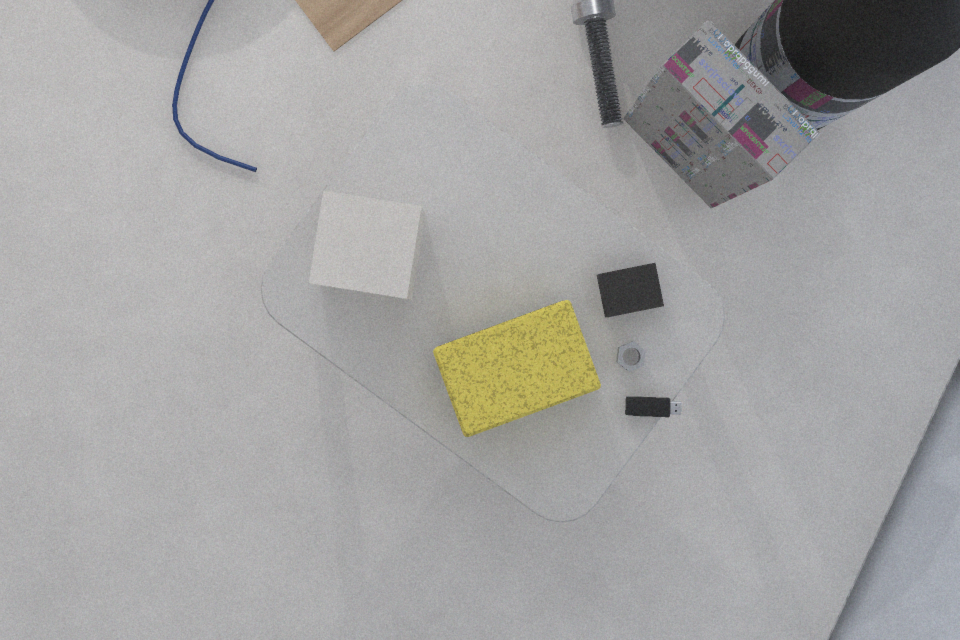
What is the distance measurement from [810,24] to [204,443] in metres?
0.50

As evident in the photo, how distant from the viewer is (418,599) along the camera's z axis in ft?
2.84

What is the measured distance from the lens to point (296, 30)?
2.837 feet

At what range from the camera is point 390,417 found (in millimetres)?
865

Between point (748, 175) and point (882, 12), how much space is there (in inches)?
5.46

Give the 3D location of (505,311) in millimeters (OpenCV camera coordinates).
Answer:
(16, -5, 743)

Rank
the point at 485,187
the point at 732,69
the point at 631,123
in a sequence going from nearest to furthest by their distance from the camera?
the point at 732,69 < the point at 485,187 < the point at 631,123

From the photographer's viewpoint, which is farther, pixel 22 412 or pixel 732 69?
pixel 22 412

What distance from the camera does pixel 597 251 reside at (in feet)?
2.44

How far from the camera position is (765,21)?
2.457 ft

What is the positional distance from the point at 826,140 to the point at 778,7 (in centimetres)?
17.3

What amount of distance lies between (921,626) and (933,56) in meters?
0.35

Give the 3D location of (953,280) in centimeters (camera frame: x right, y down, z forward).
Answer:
(33.8, -2.8, 86.5)

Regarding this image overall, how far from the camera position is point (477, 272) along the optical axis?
2.436 ft

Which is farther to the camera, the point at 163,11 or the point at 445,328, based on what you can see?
the point at 163,11

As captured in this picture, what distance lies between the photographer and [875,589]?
841 mm

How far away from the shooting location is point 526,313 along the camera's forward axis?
743mm

